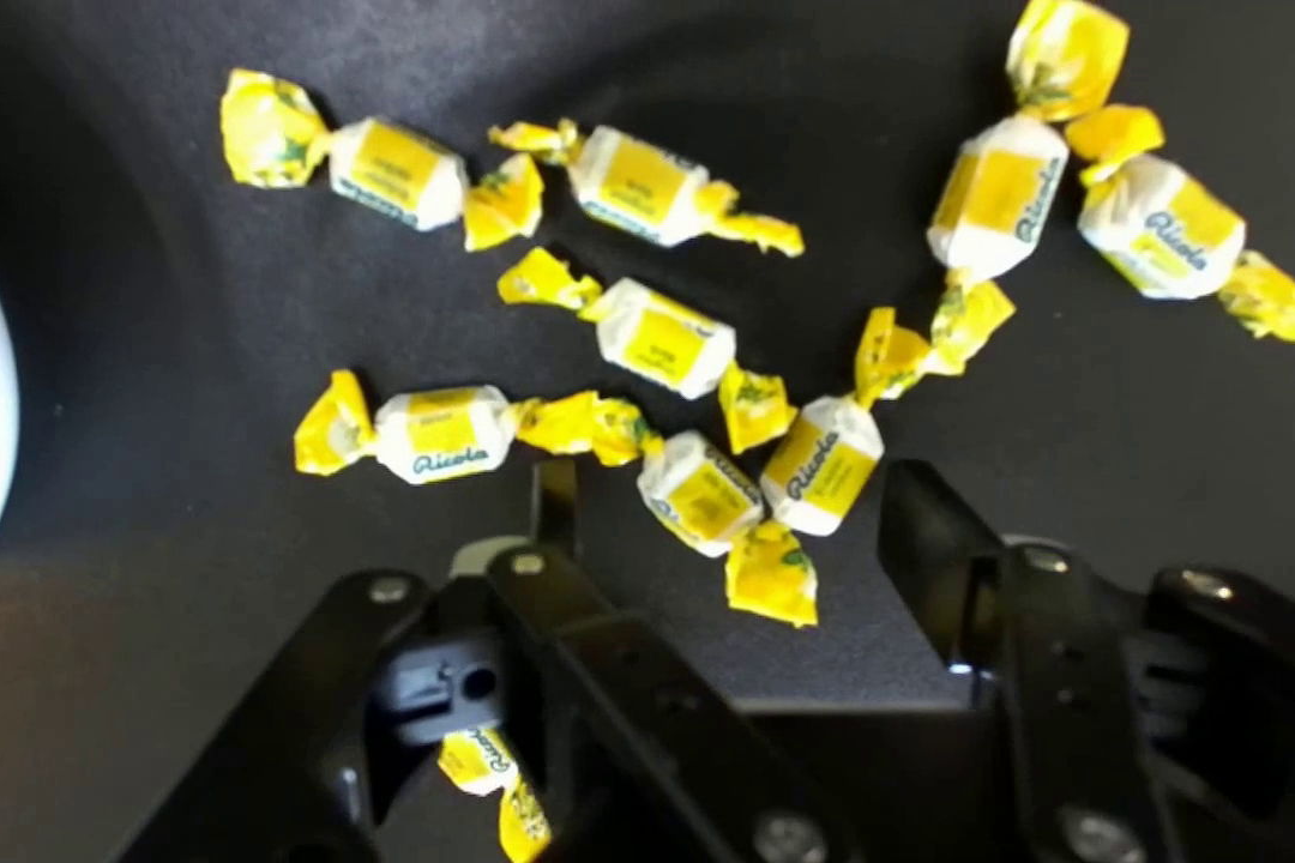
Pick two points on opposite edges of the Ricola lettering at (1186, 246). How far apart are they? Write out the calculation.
Physical size ≈ 1.3 cm
Edges: (1153, 213), (1205, 265)
Apparent size = √((1205 − 1153)² + (265 − 213)²) = 74 px
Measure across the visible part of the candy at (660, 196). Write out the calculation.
Physical size ≈ 5.6 cm
Edges: (495, 128), (798, 254)
Apparent size = √((798 − 495)² + (254 − 128)²) = 328 px
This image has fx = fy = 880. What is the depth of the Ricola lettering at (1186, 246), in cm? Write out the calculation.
Distance = focal length × physical size ÷ apparent size = 880 × 1.3 ÷ 74 = 15.5 cm
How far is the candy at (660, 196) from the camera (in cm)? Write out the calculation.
Distance = focal length × physical size ÷ apparent size = 880 × 5.6 ÷ 328 = 15.0 cm
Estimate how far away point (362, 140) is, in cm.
14.6
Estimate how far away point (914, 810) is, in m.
0.08
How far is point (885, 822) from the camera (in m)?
0.08
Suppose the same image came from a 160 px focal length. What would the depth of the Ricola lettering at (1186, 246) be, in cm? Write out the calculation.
Distance = focal length × physical size ÷ apparent size = 160 × 1.3 ÷ 74 = 2.8 cm
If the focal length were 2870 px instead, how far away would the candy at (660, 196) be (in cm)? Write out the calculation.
Distance = focal length × physical size ÷ apparent size = 2870 × 5.6 ÷ 328 = 49.0 cm
